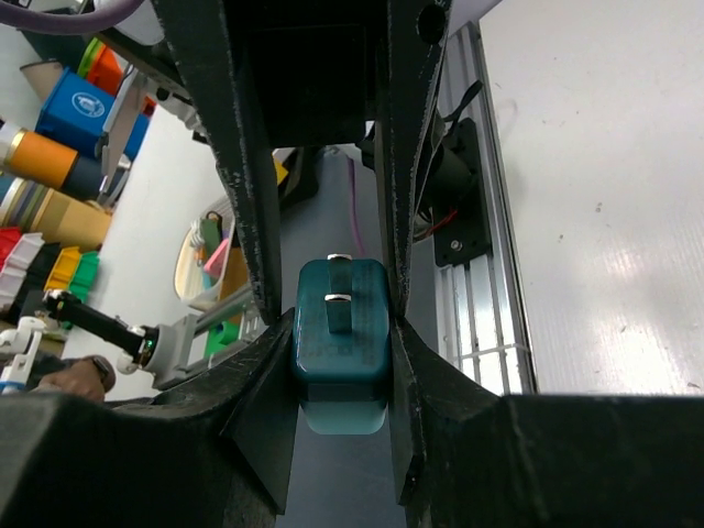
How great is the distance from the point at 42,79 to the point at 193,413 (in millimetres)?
3164

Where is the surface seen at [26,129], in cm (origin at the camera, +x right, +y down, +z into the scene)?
(-188.0, -74.6, 240.4)

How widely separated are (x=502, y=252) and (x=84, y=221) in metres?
2.224

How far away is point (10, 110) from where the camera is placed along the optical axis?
2.385 meters

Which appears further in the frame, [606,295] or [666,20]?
[666,20]

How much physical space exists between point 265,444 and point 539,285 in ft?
1.222

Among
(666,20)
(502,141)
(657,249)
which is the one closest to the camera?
(657,249)

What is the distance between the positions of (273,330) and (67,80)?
3.018 metres

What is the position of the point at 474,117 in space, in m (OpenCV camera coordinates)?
(0.148, -0.188, 0.559)

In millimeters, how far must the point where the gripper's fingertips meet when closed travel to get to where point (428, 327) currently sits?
356

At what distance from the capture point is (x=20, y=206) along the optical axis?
1.931m

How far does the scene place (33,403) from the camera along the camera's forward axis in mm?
34

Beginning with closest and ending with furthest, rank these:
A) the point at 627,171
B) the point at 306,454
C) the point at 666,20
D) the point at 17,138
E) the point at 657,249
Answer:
1. the point at 657,249
2. the point at 627,171
3. the point at 666,20
4. the point at 306,454
5. the point at 17,138

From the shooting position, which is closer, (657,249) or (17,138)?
(657,249)

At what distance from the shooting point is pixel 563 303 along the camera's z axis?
38.1 centimetres

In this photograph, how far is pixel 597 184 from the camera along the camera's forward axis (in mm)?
397

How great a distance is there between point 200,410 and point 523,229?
43.0 cm

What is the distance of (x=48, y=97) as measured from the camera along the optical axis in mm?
2340

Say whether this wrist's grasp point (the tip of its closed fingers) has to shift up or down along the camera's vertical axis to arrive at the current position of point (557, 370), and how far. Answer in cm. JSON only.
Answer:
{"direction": "down", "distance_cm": 7.3}

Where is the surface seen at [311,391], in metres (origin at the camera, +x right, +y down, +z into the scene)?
(-0.013, 0.034, 0.113)

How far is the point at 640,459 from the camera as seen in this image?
0.031 m

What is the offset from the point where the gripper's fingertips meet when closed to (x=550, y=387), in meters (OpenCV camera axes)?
(0.165, 0.088, 0.213)

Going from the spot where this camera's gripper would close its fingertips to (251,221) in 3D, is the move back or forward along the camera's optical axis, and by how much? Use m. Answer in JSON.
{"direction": "back", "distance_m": 0.027}

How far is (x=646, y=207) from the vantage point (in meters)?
0.356

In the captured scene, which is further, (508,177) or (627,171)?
(508,177)

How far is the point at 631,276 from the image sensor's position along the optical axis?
34.4 centimetres
